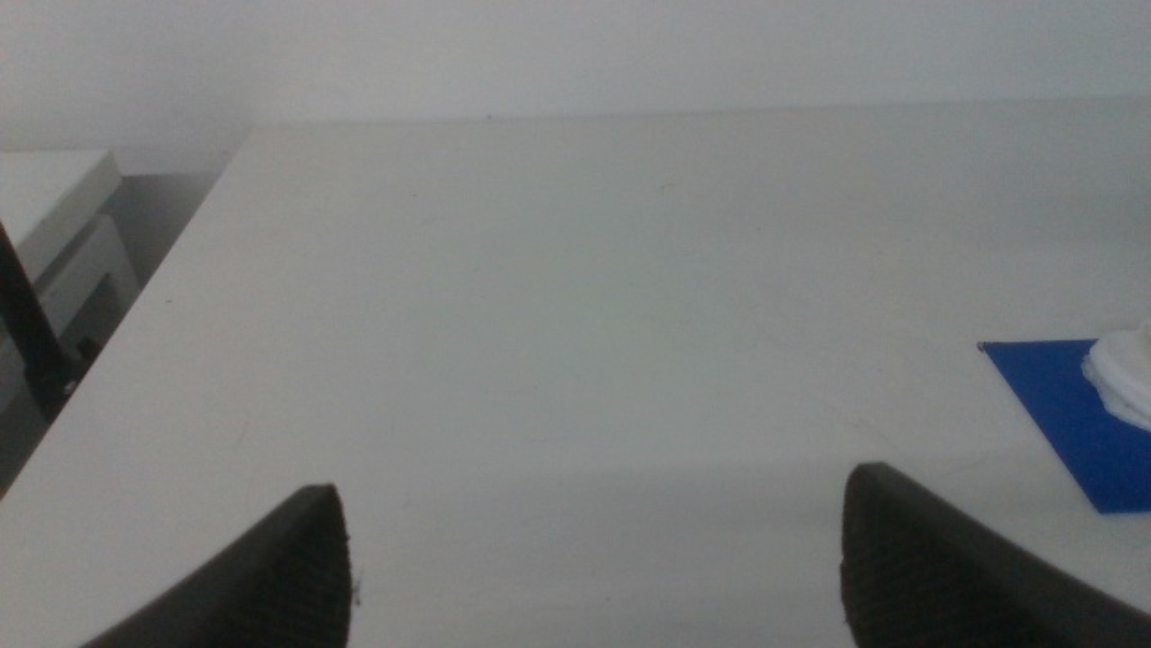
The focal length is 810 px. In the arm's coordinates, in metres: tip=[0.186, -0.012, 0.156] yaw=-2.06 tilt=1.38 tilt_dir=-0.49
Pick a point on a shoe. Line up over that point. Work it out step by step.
Shoe: pixel (1123, 368)
Spot straight below the gripper: below the image
Offset right in the image ≈ 0.218 m
Offset up in the image ≈ 0.180 m
Image right, in the arm's axes = (cos(yaw), sin(yaw)) = (cos(-2.06), sin(-2.06)) = (-0.470, -0.883)
Image up, in the arm's axes = (-sin(yaw), cos(yaw)) = (0.883, -0.470)
Move = offset right × image right + offset up × image up = 0.218 × (-0.470, -0.883) + 0.180 × (0.883, -0.470) = (0.056, -0.277) m
Target = tip + move = (0.186, -0.012) + (0.056, -0.277) = (0.242, -0.289) m
Distance to move = √(0.056² + (-0.277)²) = 0.283 m
Already lined up (within 0.02 m)? 0.283 ≥ 0.02, so no
